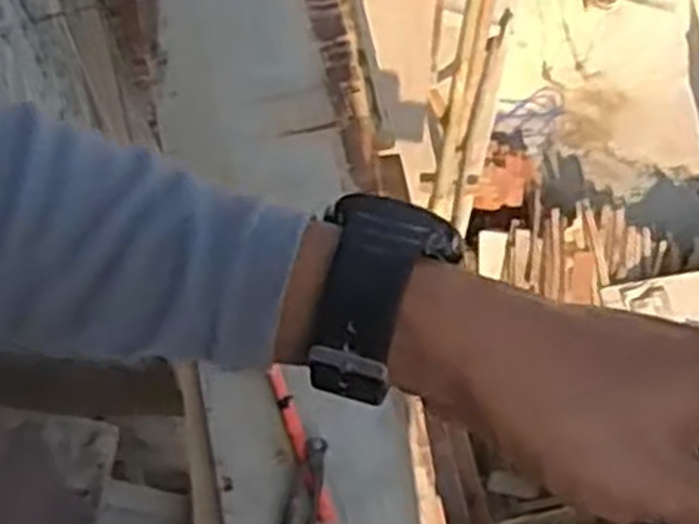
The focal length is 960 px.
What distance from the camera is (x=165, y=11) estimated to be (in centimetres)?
164.2

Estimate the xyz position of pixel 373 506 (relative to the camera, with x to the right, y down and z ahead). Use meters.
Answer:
(0.034, 0.341, 1.328)

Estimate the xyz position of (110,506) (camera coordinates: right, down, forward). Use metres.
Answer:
(-0.354, 0.363, 1.395)

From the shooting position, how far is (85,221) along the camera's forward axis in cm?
28.7

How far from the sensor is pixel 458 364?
0.27 m

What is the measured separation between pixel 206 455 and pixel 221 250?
1.15 meters

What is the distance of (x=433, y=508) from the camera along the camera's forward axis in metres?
1.34

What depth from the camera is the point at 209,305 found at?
0.29 metres

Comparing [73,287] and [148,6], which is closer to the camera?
[73,287]

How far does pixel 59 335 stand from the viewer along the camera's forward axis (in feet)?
0.99

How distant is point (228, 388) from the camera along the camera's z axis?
4.542ft

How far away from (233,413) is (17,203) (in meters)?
1.12

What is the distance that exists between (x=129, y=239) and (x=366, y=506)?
1.10 m

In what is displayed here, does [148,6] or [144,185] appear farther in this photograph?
[148,6]

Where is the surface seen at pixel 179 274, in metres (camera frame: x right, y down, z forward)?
(-0.052, 0.004, 0.290)

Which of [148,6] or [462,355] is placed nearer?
[462,355]

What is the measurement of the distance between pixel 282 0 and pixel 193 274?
141.2 centimetres

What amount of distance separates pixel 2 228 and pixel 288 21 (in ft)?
4.58

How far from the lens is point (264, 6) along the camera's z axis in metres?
1.64

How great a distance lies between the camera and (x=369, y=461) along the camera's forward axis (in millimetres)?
1350

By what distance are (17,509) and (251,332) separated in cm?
120.4
